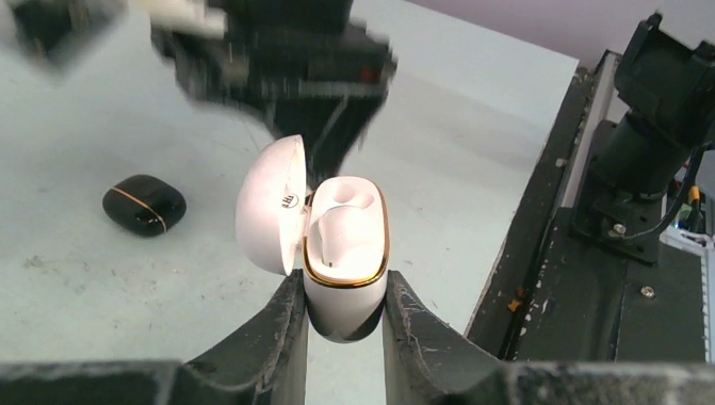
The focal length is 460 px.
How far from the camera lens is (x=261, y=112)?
8.22 inches

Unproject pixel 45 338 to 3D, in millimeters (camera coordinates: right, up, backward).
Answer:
(-182, -79, -262)

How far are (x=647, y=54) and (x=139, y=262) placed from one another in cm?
39.8

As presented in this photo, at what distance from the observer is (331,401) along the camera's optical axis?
0.843 feet

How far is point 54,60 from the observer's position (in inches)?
6.19

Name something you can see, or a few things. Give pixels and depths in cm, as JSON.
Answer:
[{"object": "closed black case", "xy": [145, 204], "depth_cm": 31.6}, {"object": "white case", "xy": [345, 247], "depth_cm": 11.2}]

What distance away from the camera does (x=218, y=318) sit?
11.24 inches

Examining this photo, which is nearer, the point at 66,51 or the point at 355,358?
the point at 66,51

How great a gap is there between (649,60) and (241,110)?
31.2 cm

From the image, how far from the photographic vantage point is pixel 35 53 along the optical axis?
6.03 inches

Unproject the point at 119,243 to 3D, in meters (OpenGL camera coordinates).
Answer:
(-0.166, -0.029, -0.317)

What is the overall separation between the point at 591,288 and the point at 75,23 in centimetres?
34.8

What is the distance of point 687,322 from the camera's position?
1.054ft

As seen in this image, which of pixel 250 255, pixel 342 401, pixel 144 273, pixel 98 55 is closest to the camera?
pixel 250 255

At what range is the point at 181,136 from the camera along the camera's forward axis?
409 mm

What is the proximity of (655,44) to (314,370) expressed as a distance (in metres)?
0.334

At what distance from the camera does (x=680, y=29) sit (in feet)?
1.058

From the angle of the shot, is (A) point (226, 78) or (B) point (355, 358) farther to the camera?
(B) point (355, 358)
